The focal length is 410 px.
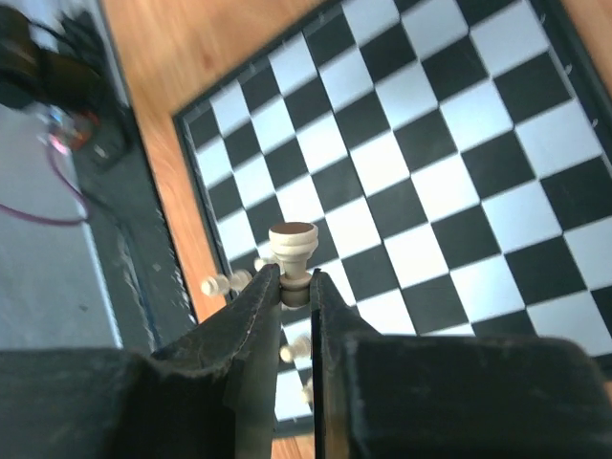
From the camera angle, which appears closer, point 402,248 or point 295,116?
point 402,248

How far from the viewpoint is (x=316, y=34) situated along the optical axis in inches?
12.70

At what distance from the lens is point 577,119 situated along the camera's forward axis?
236 millimetres

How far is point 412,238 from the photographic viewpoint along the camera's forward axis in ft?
0.937

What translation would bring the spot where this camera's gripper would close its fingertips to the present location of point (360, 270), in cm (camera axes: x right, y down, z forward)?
(4.5, 1.3, 15.6)

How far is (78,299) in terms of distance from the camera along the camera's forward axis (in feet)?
1.700

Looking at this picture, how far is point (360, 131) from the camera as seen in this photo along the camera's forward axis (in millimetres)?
304

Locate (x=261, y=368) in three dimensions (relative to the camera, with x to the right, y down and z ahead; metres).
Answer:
(-0.010, 0.031, 0.092)

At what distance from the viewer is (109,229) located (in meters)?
0.485

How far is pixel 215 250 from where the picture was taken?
377mm

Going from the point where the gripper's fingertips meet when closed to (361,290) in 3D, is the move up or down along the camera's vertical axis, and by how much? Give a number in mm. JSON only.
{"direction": "down", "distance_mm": 28}

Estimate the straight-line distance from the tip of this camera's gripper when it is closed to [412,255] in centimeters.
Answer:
15.7

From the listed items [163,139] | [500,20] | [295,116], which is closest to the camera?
[500,20]

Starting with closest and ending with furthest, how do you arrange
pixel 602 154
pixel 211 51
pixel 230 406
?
pixel 230 406
pixel 602 154
pixel 211 51

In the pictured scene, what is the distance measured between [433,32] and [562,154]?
11.7cm

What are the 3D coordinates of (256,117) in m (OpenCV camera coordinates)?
(-0.042, -0.096, 0.352)

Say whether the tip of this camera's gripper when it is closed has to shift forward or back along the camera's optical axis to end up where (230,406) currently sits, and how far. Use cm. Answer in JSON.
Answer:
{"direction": "back", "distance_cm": 9.0}

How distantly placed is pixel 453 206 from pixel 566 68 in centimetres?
10.3

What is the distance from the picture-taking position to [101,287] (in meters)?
0.494

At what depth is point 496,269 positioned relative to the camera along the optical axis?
0.848ft

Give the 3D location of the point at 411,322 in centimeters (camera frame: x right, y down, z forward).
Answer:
(7.4, 6.5, 28.7)

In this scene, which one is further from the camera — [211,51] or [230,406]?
[211,51]

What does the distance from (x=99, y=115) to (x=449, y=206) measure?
41.5 cm

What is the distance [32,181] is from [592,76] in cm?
64.3

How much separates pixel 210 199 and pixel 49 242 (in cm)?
30.9

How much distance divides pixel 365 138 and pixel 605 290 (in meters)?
0.178

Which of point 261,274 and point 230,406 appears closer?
point 230,406
